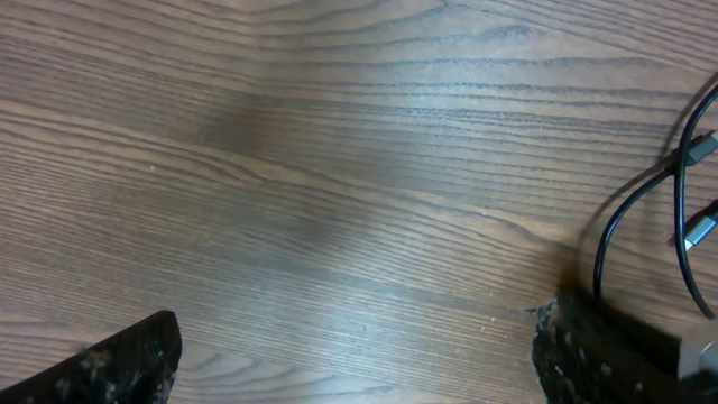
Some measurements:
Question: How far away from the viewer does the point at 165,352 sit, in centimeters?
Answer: 8.9cm.

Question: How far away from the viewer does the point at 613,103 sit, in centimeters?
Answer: 24.1cm.

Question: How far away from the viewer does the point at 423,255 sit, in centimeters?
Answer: 27.0cm.

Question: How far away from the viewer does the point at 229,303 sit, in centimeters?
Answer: 27.9cm.

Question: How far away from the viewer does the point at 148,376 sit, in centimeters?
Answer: 8.3cm.

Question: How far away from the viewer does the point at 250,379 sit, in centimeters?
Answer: 29.9cm.

